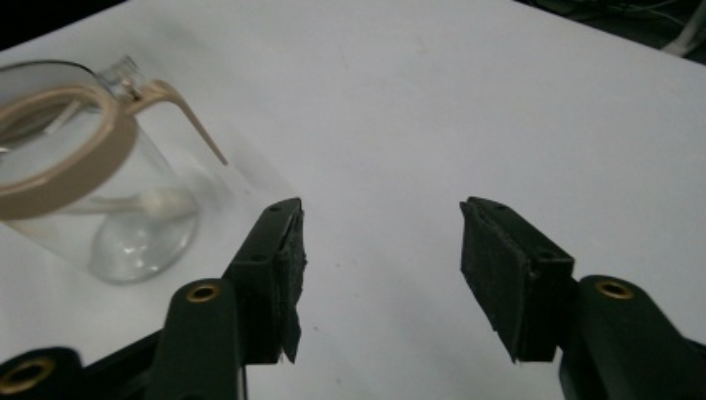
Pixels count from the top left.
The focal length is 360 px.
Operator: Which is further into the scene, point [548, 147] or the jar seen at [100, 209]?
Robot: point [548, 147]
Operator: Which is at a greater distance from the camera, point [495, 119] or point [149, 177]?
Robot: point [495, 119]
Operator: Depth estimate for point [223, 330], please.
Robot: 5.7 centimeters
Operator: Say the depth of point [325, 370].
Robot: 18.2 centimeters
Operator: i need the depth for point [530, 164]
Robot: 24.5 centimeters
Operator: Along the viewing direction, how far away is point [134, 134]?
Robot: 18.1 centimeters
